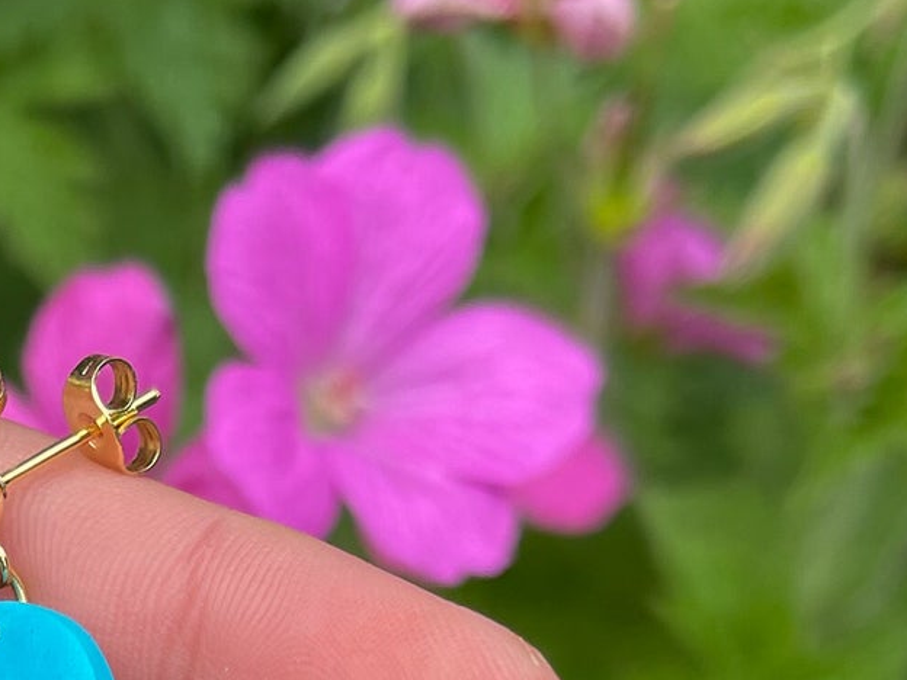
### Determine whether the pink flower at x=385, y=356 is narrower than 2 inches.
Yes.

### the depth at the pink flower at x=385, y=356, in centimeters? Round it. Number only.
22

